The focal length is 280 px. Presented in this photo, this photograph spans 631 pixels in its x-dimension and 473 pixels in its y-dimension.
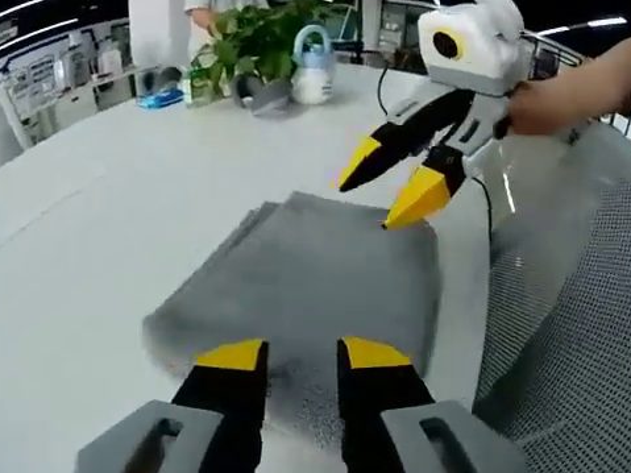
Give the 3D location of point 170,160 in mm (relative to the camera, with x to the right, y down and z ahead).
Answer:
(-240, -122, 404)

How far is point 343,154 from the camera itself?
427mm

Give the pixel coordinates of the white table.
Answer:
(48, 276)

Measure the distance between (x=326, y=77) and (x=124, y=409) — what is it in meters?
0.723

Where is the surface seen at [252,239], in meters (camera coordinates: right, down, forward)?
(-0.059, 0.003, 0.258)

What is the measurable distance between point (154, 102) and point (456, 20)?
83.9cm

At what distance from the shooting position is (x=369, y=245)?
0.255 meters

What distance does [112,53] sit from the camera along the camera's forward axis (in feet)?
6.694

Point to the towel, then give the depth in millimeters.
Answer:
[311,282], 222 millimeters

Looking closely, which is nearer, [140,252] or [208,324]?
[208,324]

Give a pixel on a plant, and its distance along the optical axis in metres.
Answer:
(252, 38), 0.531 metres

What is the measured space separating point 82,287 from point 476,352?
1.181 ft

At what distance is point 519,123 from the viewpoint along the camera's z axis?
174 millimetres

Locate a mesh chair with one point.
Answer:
[614,328]

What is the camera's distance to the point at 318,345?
178 mm

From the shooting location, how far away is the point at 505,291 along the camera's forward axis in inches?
8.95

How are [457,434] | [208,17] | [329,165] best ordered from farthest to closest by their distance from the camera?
[208,17], [329,165], [457,434]

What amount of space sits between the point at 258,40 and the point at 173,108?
31.9 centimetres

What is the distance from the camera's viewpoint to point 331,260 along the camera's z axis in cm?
24.1

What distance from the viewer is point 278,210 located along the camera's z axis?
29.7 cm

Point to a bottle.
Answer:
(311, 71)

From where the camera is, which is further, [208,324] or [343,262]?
[343,262]
